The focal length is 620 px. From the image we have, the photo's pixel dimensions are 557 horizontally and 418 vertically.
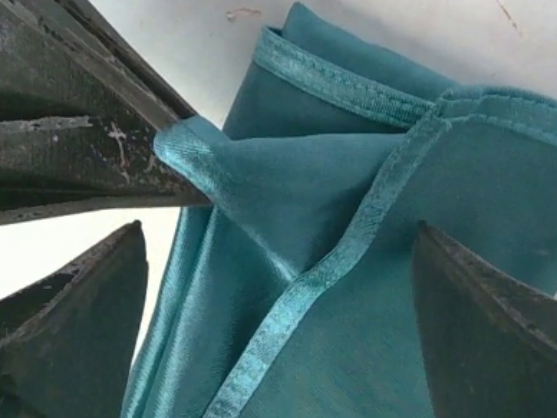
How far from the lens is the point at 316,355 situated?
0.166 m

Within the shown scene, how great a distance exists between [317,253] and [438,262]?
3.7cm

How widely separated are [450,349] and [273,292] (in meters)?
0.063

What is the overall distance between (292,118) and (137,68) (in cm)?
4.1

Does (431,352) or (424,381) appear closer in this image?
(431,352)

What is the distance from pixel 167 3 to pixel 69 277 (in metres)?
0.115

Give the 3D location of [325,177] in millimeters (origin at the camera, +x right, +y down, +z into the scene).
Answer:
(11, -8, 146)

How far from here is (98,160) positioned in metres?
0.146

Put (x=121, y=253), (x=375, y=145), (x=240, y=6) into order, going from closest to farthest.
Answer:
(x=121, y=253) → (x=375, y=145) → (x=240, y=6)

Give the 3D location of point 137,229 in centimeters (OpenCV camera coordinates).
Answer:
(-3.3, 0.5, 14.5)

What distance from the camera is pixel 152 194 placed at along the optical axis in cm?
15.4

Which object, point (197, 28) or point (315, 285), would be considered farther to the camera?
point (197, 28)

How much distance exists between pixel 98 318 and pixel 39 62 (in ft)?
0.189

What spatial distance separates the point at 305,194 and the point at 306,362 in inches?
1.91

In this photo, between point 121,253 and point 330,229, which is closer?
point 121,253

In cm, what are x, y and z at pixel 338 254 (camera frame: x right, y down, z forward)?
(1.4, 1.1, 15.2)

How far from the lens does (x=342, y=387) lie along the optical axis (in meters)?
0.166

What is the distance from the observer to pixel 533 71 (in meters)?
0.153

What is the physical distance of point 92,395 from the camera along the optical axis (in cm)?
11.0

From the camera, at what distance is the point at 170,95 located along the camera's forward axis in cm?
14.6

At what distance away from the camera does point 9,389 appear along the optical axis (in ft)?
0.250

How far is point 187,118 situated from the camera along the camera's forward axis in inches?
5.74

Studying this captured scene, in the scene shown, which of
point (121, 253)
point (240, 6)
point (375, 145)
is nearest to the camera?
point (121, 253)
